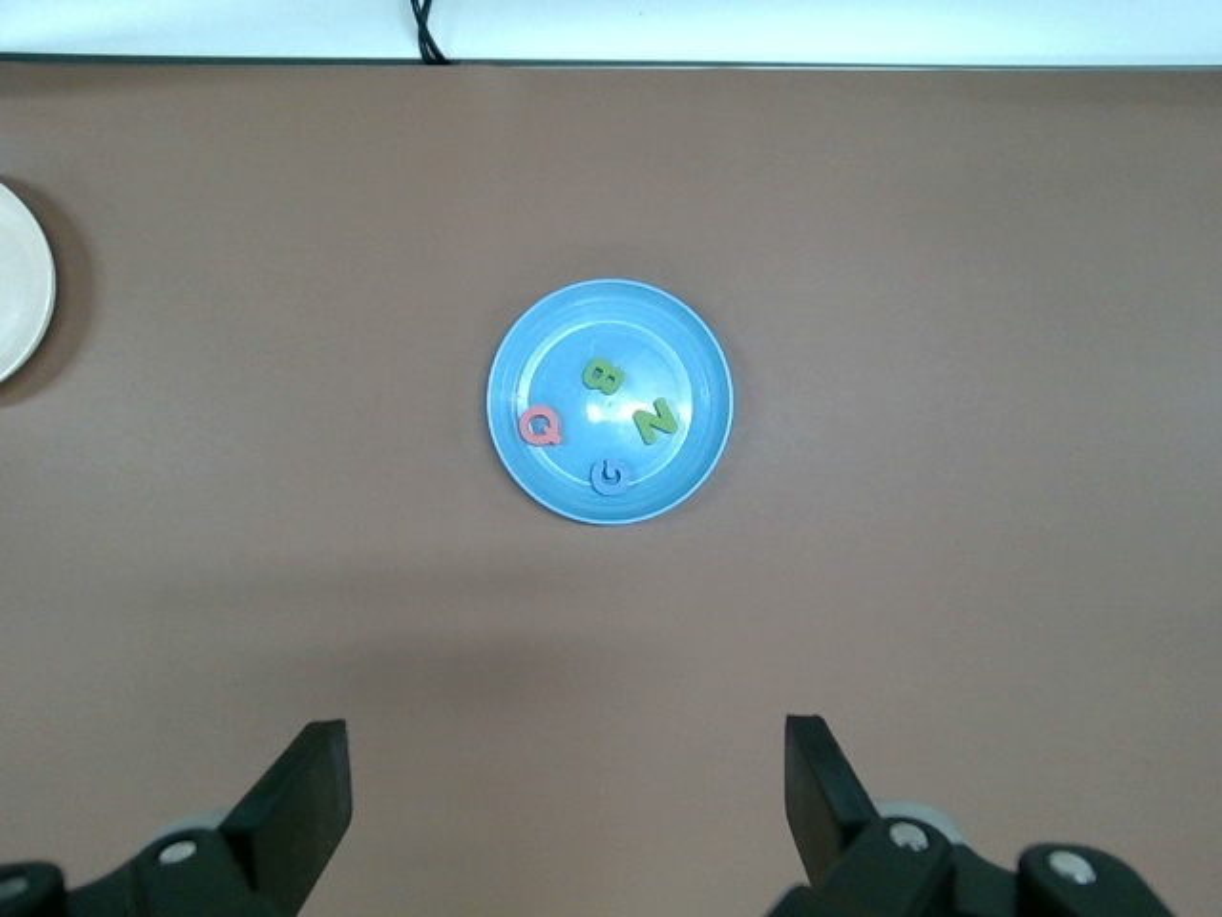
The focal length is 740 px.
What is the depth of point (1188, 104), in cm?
63.4
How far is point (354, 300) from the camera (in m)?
0.618
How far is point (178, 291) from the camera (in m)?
0.616
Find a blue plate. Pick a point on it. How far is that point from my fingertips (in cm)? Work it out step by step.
Where the fingertips would meet: pixel (566, 730), depth ≈ 16.4 cm
Blue plate: pixel (608, 383), depth ≈ 61.4 cm
Ahead = object depth - fingertip depth = 61.4 - 16.4 = 45.0 cm
Right of the fingertips ≈ 0.5 cm
Down from the fingertips ≈ -12.5 cm
Distance = sqrt(ahead^2 + right^2 + down^2) = sqrt(45.0^2 + 0.5^2 + (-12.5)^2) = 46.7 cm
